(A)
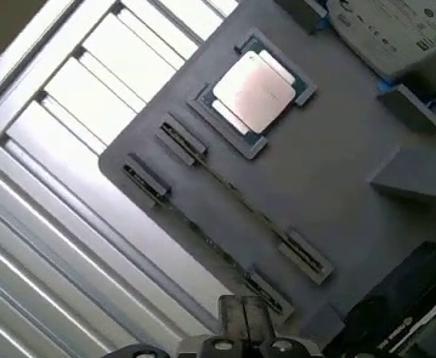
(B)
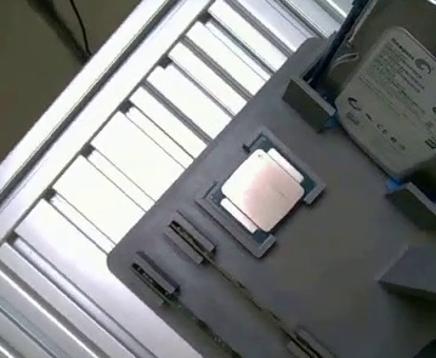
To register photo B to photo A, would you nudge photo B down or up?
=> Up
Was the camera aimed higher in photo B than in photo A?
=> Yes
